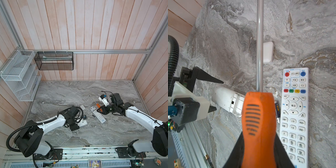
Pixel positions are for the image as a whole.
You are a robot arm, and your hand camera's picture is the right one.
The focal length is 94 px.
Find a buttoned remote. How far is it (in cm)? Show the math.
Position in the image: (294, 116)
Endpoints: (280, 117), (308, 117)
Span in the image = 308 − 280 = 28 px
Real span ≈ 4.9 cm
Distance from the camera = focal length × real span ÷ span in the image = 94 × 4.9 ÷ 28 = 16.4 cm
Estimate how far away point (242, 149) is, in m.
0.07
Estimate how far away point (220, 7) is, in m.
0.41
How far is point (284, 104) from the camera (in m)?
0.19
